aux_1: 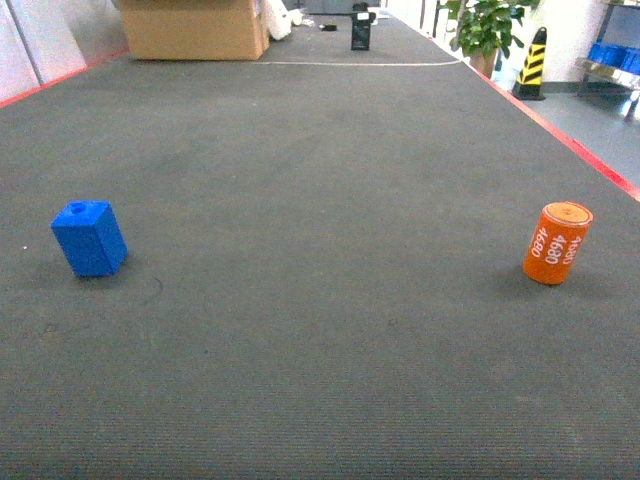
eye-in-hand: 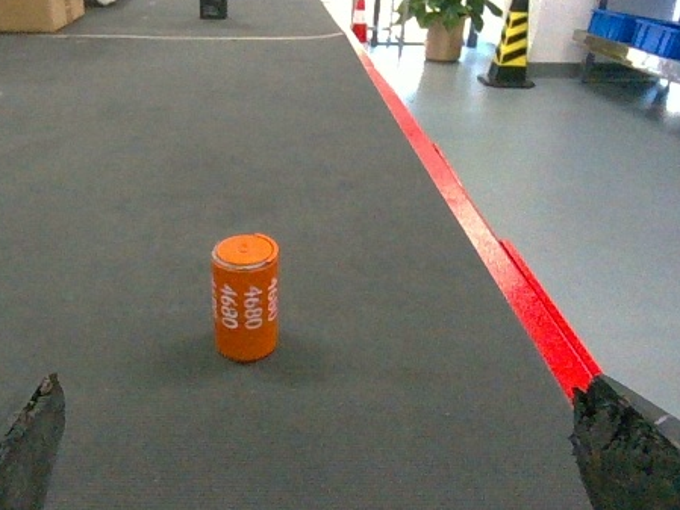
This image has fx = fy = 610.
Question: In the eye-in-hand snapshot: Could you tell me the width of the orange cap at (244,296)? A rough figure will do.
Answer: 4 centimetres

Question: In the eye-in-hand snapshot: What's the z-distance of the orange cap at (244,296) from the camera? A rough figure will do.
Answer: 39 centimetres

